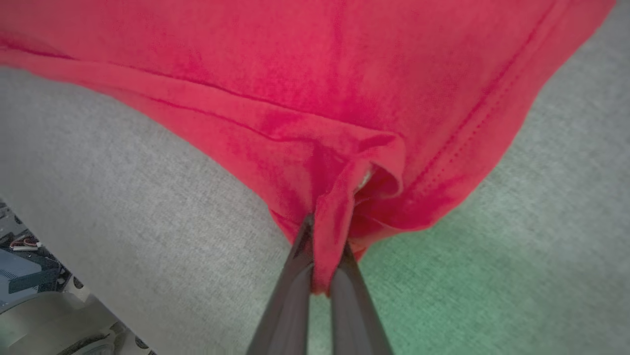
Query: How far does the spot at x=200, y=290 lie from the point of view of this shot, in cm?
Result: Close to 11.4 centimeters.
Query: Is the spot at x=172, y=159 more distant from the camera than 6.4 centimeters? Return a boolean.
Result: True
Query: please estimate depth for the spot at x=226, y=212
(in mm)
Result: It's roughly 109 millimeters from the lens.
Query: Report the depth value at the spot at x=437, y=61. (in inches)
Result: That's 3.4 inches.
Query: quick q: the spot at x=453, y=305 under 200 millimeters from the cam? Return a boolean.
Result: True
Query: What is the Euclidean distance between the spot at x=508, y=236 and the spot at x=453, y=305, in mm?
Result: 34 millimeters or so.
